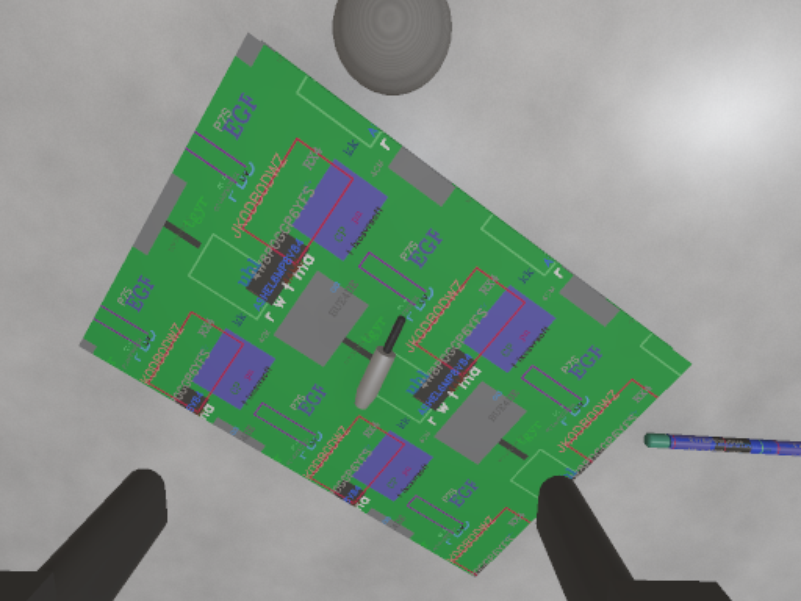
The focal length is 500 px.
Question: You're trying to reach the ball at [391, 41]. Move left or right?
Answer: Right.

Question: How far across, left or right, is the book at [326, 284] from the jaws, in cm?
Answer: 1.8 cm left.

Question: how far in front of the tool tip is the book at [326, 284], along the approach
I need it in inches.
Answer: 3.3 in.

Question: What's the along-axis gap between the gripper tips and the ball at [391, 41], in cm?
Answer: 4.8 cm.

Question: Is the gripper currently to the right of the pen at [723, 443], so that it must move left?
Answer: No.

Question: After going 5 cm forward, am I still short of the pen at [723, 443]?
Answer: Yes.

